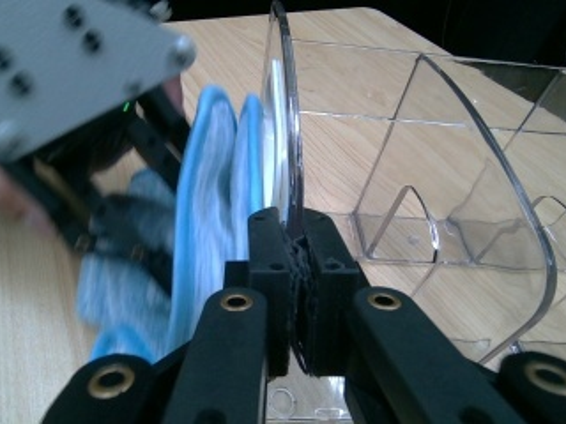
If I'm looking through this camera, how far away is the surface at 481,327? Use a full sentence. Along the camera's viewing axis, the surface at 481,327 is 23.7 cm out.
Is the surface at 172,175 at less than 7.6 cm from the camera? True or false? false
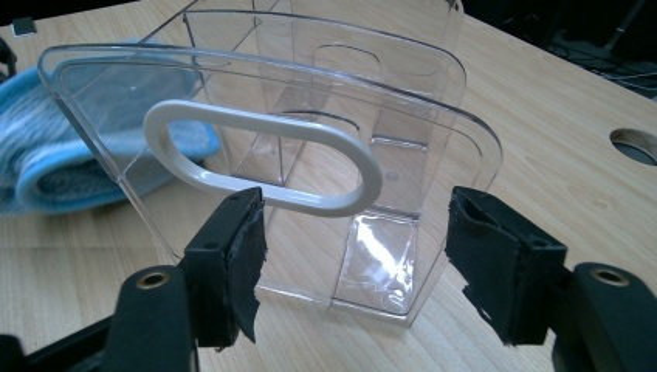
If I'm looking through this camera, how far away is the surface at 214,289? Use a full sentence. Along the camera's viewing axis, the surface at 214,289 is 6.7 cm out.
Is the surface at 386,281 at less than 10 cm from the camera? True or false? false
